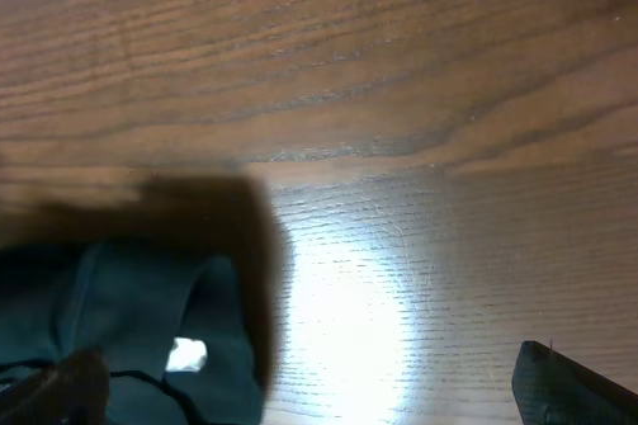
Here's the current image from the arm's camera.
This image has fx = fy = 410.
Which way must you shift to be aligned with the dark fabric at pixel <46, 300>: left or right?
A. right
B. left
B
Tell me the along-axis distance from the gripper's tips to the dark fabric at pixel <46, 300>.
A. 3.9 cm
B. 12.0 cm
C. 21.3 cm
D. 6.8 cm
B
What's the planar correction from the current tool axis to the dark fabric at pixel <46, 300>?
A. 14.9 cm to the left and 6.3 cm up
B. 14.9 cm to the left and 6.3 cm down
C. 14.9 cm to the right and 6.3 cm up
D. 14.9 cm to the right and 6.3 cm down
B
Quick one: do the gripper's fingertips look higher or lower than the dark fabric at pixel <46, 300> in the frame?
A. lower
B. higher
A
